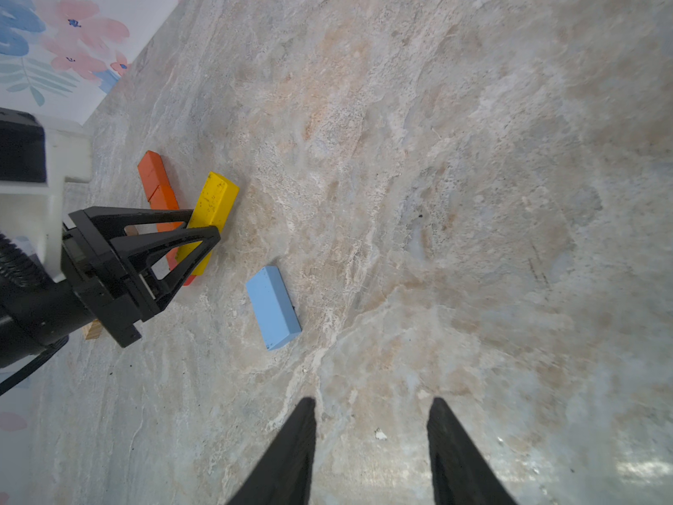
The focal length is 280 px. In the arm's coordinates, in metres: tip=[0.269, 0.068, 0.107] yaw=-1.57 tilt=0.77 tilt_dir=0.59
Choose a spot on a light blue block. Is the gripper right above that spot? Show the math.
Light blue block: at (274, 307)
Spot straight below the gripper: (448, 360)
Offset right in the image ≈ -0.139 m
Offset up in the image ≈ 0.028 m
Image right, in the arm's axes = (cos(yaw), sin(yaw)) = (cos(-1.57), sin(-1.57)) = (0.001, -1.000)
Image up, in the arm's axes = (-sin(yaw), cos(yaw)) = (1.000, 0.001)
Move = offset right × image right + offset up × image up = -0.139 × (0.001, -1.000) + 0.028 × (1.000, 0.001) = (0.028, 0.139) m
Target = tip + move = (0.269, 0.068) + (0.028, 0.139) = (0.297, 0.207) m
Distance to move = √(0.028² + 0.139²) = 0.142 m
Lined up (within 0.02 m)? 0.142 ≥ 0.02, so no
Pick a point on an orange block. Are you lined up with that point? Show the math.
Orange block: at (157, 184)
Spot straight below the gripper: (448, 360)
Offset right in the image ≈ -0.342 m
Offset up in the image ≈ 0.161 m
Image right, in the arm's axes = (cos(yaw), sin(yaw)) = (cos(-1.57), sin(-1.57)) = (0.001, -1.000)
Image up, in the arm's axes = (-sin(yaw), cos(yaw)) = (1.000, 0.001)
Move = offset right × image right + offset up × image up = -0.342 × (0.001, -1.000) + 0.161 × (1.000, 0.001) = (0.161, 0.342) m
Target = tip + move = (0.269, 0.068) + (0.161, 0.342) = (0.430, 0.410) m
Distance to move = √(0.161² + 0.342²) = 0.378 m
Lined up (within 0.02 m)? 0.378 ≥ 0.02, so no
